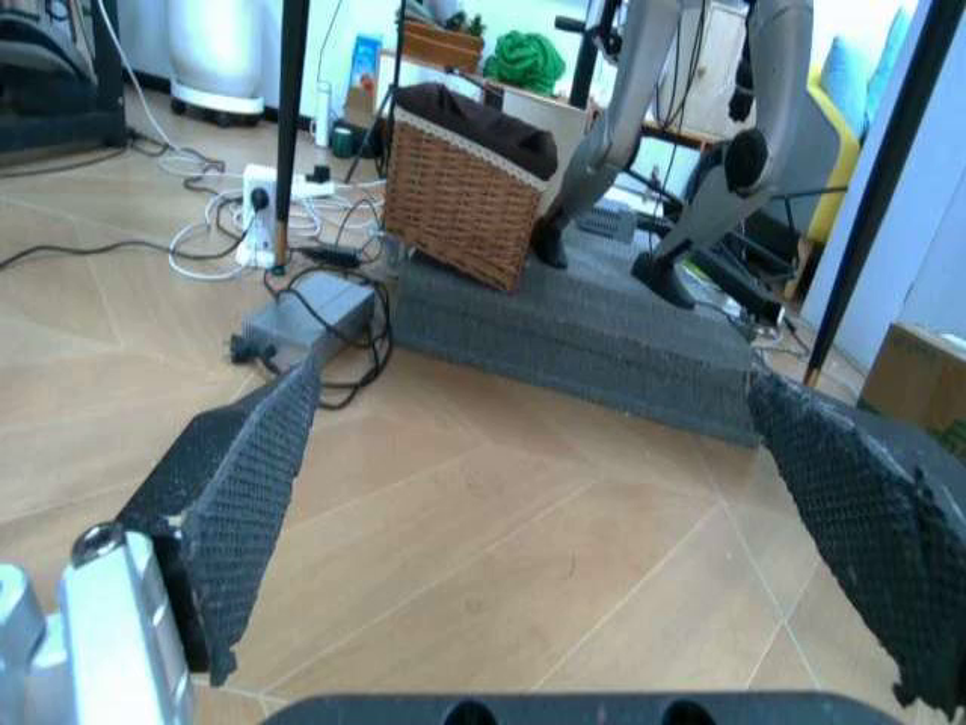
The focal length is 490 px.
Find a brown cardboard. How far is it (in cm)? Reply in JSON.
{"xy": [916, 378], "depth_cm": 106.2}
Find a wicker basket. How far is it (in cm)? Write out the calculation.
Location: (461, 203)
Opposite edges: (389, 167), (528, 237)
Size in the image = √((528 − 389)² + (237 − 167)²) = 156 px
Actual size ≈ 28.6 cm
Distance = focal length × actual size / size in the image = 490 × 28.6 / 156 = 89.8 cm
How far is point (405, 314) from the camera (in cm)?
95.4
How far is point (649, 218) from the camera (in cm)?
188.4
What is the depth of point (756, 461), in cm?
92.5
